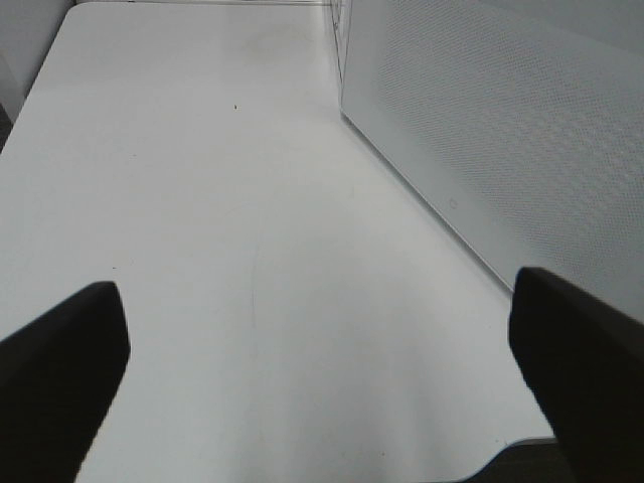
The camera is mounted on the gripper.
Guess how far the spot at 230,386 is from the lens. A rough figure will do.
Answer:
approx. 35 centimeters
Guess how far the spot at 17,400 is from the lens. A rough figure will do.
Answer:
approx. 8 centimeters
Guess how far the spot at 336,77 is from the lens. A rough figure will do.
Answer:
approx. 59 centimeters
Guess how far the spot at 427,401 is from the lens. A rough figure will do.
Answer:
approx. 35 centimeters
Guess how far the spot at 592,79 is from the lens. A rough figure will do.
Answer:
approx. 27 centimeters
Guess how far the spot at 375,158 is from the lens. A rough figure will do.
Answer:
approx. 51 centimeters
Estimate the distance between the camera and the spot at 259,433. A rough figure will do.
Answer:
approx. 33 centimeters
I'd like to know the distance between the spot at 17,400 and the spot at 427,401. A rough figure will do.
Answer:
approx. 31 centimeters
